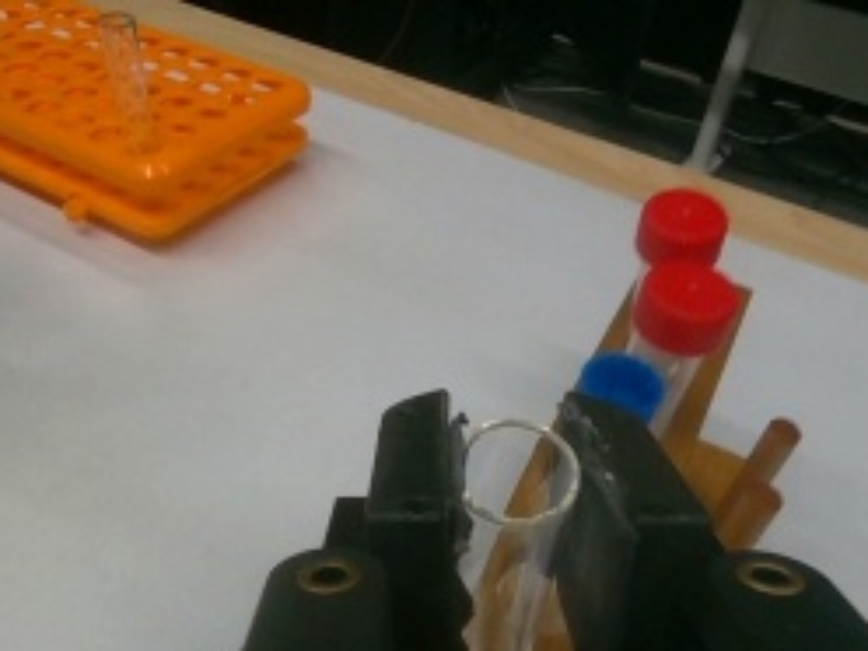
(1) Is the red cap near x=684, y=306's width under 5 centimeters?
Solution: Yep.
